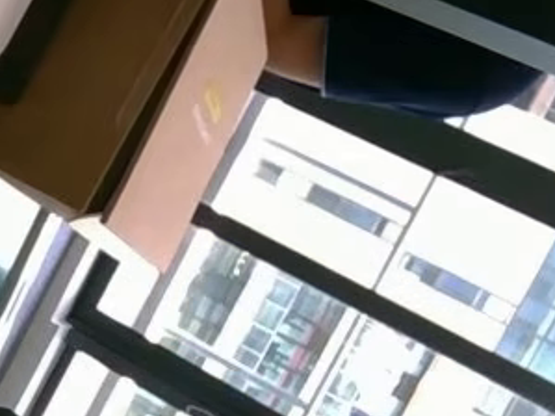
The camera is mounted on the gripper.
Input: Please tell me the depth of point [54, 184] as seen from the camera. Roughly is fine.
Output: 0.5 m.
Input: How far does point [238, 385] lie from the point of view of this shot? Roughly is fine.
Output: 2.4 m.
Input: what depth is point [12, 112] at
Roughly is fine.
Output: 0.5 m.
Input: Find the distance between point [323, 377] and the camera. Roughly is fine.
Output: 2.3 m.
